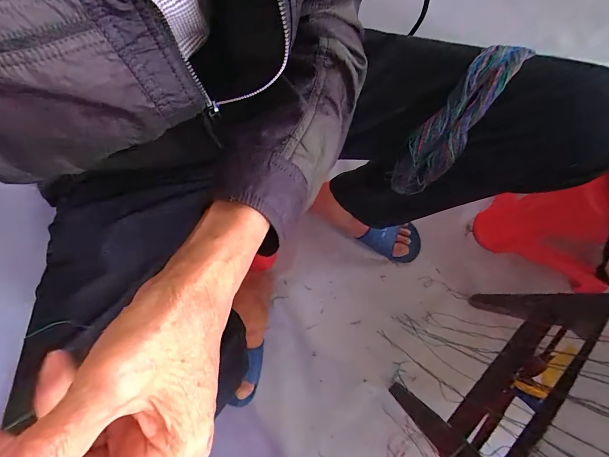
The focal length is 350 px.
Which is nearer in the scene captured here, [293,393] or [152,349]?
[152,349]

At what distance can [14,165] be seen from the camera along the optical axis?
0.878ft

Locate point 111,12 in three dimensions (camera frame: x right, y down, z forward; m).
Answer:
(-0.109, -0.122, 0.197)

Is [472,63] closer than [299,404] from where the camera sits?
Yes

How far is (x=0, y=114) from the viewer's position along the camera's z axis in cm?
22.4

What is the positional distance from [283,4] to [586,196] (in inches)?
24.05

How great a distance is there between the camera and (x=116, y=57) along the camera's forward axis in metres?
0.21

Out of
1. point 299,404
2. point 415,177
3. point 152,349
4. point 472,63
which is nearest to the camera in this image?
point 152,349

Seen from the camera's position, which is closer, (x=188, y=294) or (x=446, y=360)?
(x=188, y=294)

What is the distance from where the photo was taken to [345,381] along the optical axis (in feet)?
2.43

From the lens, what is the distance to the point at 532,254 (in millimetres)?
810

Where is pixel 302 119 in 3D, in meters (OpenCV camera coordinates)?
(-0.001, -0.083, 0.265)

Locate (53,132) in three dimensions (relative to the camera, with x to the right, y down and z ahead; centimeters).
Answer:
(-17.4, -6.6, 24.2)

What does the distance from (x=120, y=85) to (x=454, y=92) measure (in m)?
0.30

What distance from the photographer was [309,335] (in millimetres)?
779

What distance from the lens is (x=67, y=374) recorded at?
176 mm

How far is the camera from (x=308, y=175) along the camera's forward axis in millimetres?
265

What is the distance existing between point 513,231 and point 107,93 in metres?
0.88

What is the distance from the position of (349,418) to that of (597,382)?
48.5 centimetres

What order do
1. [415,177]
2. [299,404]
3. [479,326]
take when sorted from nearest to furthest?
[415,177] → [479,326] → [299,404]

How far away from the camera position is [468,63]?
0.35 meters

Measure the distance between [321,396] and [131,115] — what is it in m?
0.67

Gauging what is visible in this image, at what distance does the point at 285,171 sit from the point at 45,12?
0.511 feet
